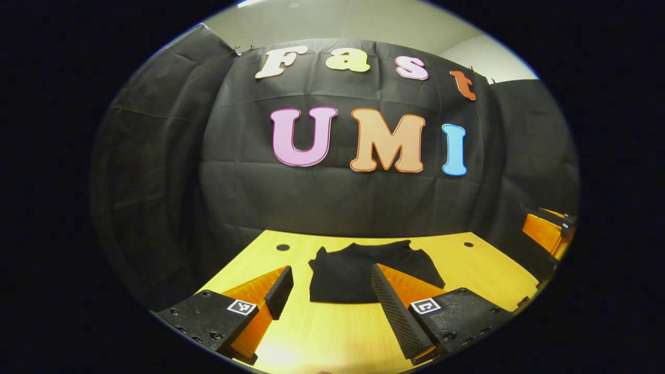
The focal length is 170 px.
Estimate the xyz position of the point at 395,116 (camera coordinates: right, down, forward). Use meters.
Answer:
(0.276, -0.364, 0.627)

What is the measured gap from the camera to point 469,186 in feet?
2.025

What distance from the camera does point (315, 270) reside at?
420 mm

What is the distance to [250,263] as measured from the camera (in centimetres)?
41.7

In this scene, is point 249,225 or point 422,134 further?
point 249,225

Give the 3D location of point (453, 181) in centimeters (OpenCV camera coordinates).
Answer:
(57.7, -4.2, 62.9)

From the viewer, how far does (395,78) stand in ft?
1.933

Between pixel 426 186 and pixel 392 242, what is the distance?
1.055 feet

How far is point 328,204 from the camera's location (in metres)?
0.714

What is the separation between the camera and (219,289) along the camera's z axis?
261 mm

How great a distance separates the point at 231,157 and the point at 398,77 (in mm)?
946

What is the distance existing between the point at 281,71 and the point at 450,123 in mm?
931

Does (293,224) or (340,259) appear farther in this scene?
(293,224)

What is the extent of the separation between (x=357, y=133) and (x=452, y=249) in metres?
0.690

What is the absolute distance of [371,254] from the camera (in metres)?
0.525

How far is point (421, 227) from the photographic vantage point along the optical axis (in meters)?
0.698
